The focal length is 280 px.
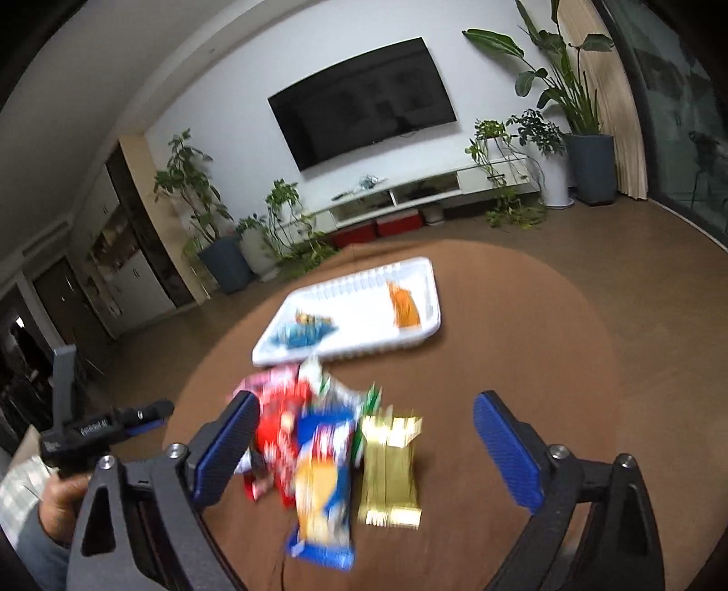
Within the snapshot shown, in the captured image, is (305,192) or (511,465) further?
(305,192)

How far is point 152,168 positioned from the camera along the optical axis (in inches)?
87.08

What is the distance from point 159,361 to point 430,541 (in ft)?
9.09

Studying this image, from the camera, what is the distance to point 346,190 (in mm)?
2197

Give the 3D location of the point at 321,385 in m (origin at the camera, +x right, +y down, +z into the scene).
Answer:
(-0.044, 0.070, 0.275)

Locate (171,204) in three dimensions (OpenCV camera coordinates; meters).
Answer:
(-2.265, -1.299, 2.492)

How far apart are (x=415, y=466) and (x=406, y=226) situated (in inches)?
83.21

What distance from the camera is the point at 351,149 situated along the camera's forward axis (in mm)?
1965

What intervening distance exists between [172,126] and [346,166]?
6.854 ft

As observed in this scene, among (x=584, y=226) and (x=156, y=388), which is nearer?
(x=584, y=226)

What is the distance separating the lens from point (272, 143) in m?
2.02

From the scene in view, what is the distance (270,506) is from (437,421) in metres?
0.19

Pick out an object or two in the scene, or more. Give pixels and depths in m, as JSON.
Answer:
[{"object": "gold packet", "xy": [391, 473], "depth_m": 0.178}, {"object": "white tray", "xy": [364, 350], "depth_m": 0.356}]

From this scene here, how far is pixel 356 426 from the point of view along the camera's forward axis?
0.710 ft

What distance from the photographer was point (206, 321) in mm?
2301

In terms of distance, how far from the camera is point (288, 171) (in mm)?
2150

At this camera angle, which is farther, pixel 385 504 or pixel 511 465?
pixel 385 504

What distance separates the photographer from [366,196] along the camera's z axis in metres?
1.94
